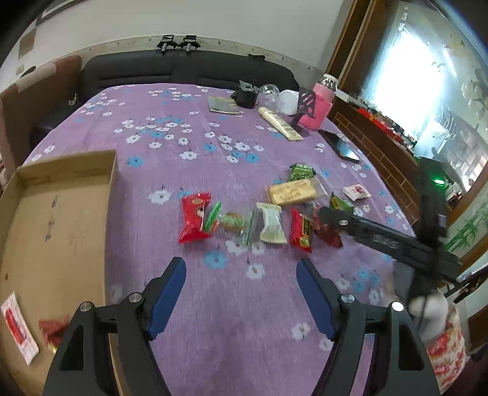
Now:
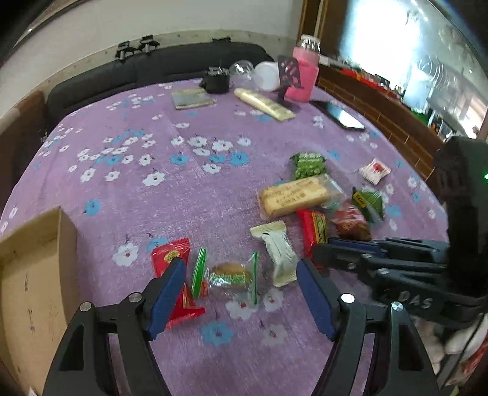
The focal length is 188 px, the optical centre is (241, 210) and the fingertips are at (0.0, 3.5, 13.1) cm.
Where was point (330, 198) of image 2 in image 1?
[317, 198]
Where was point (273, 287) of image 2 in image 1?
[260, 240]
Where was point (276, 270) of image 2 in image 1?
[263, 229]
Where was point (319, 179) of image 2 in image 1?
[311, 182]
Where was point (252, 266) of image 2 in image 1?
[249, 219]
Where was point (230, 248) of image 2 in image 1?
[235, 208]
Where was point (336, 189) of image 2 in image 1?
[322, 190]
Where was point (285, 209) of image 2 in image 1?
[285, 203]
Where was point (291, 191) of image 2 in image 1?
[291, 189]
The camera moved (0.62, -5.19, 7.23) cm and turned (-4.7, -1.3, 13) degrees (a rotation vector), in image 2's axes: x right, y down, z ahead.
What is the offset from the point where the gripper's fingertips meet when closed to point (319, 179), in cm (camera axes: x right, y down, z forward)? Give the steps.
Same point in image 1: (311, 182)
Lens distortion: small
Corrected for the turn = (311, 182) rotated by (4.7, 1.3, -13) degrees = (307, 150)
Shift in y = 150 - 179 = -29 px
Pixels from centre = 150 - 210 = -60 px
Depth = (focal length · move down - pixels from centre · move ahead) / shift = (188 · (-5.19) - (-60) · 7.23) / (-29) = (-975.72 - (-433.8)) / (-29) = -541.92 / (-29) = 18.7 cm
Right of the camera ≈ 8.4 cm
Down from the camera ≈ -3.2 cm
From the fingertips = (right, down, depth) - fingertips = (8.4, -3.2, 18.7) - (0.0, 3.5, 13.1) = (8.4, -6.7, 5.6) cm
Between the fingers? no
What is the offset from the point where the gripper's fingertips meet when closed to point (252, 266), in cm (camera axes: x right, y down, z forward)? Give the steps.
Same point in image 1: (249, 219)
Lens distortion: small
Corrected for the turn = (249, 219) rotated by (4.7, 1.3, -13) degrees = (253, 201)
Shift in y = 201 - 266 = -65 px
Pixels from centre = 201 - 210 = -9 px
Depth = (focal length · move down - pixels from centre · move ahead) / shift = (188 · (-5.19) - (-9) · 7.23) / (-65) = (-975.72 - (-65.07)) / (-65) = -910.65 / (-65) = 14.0 cm
Right of the camera ≈ 0.8 cm
Down from the camera ≈ 4.4 cm
From the fingertips = (right, down, depth) - fingertips = (0.8, 4.4, 14.0) - (0.0, 3.5, 13.1) = (0.8, 0.9, 0.9) cm
Between the fingers? maybe
